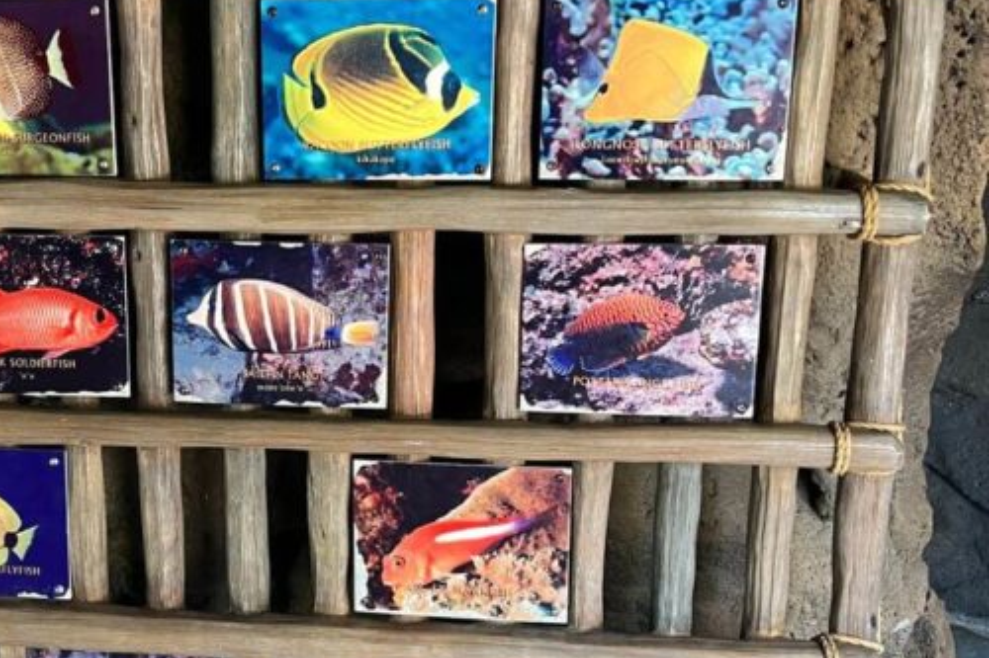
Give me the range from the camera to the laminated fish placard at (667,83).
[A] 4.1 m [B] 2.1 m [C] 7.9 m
[B] 2.1 m
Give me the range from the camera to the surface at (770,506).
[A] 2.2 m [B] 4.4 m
[A] 2.2 m
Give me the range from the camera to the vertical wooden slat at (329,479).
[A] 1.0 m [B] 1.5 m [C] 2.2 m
[C] 2.2 m
